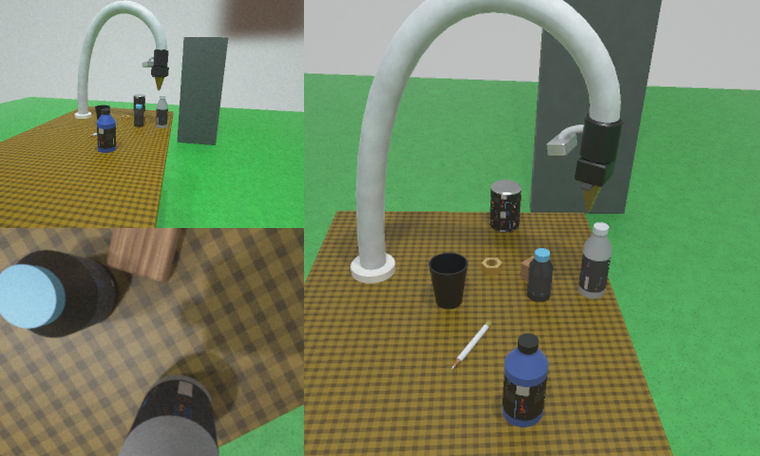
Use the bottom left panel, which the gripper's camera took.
depth of the bottle located at (168, 452) ... 0.172 m
depth of the block located at (144, 240) ... 0.241 m
depth of the spot at (216, 247) ... 0.274 m
